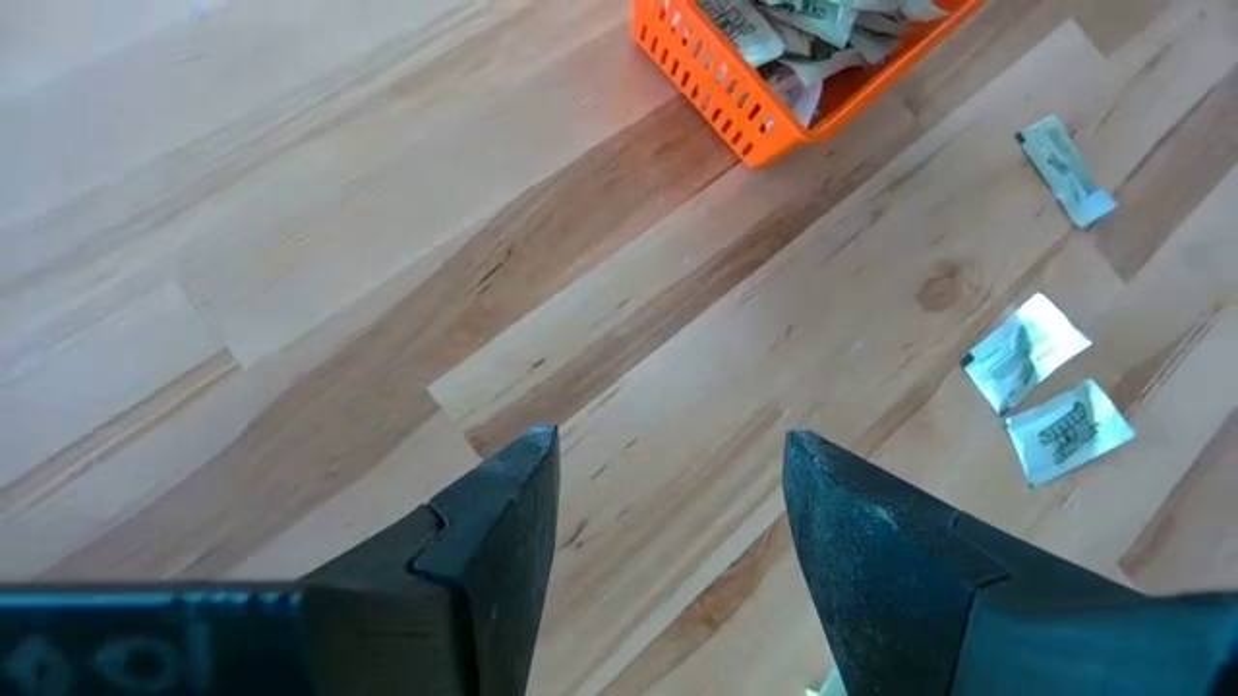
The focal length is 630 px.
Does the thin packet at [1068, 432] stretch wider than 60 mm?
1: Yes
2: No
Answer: 2
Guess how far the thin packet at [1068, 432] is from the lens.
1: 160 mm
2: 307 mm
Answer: 2
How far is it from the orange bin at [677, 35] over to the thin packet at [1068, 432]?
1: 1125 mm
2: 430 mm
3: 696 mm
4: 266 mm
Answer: 4
